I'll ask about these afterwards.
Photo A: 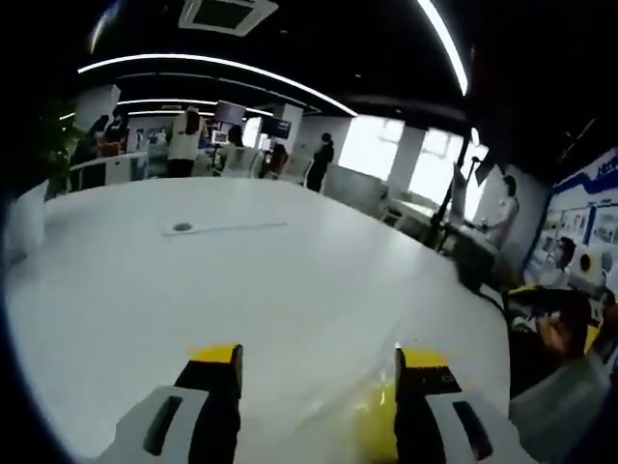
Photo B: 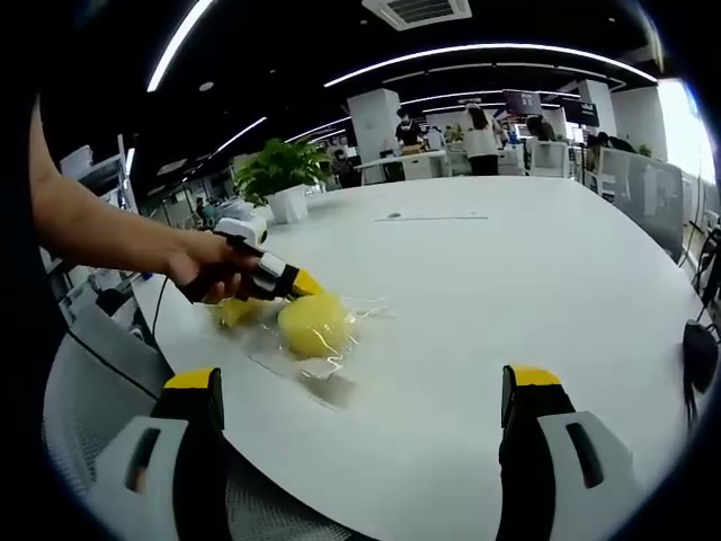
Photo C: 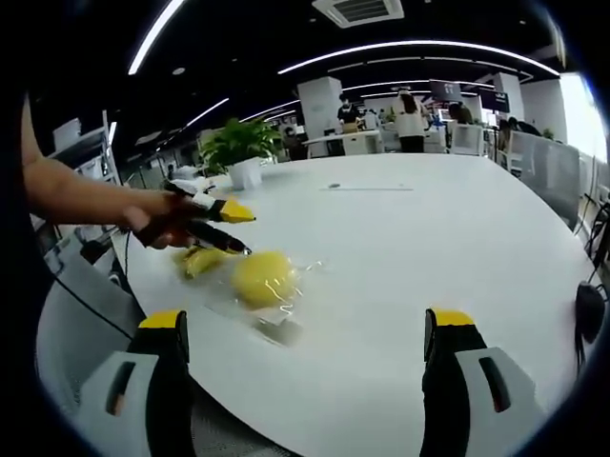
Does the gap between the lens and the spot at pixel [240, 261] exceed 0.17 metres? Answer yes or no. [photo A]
Yes.

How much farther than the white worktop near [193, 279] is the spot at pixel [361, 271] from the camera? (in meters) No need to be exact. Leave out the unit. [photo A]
0.15

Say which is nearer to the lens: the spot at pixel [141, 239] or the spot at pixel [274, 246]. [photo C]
spot at pixel [141, 239]

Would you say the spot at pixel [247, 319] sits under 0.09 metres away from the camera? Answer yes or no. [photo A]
No.

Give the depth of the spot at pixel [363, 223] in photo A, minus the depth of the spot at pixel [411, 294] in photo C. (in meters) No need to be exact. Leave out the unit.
0.47

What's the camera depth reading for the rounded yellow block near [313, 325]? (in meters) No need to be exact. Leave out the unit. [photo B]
0.24

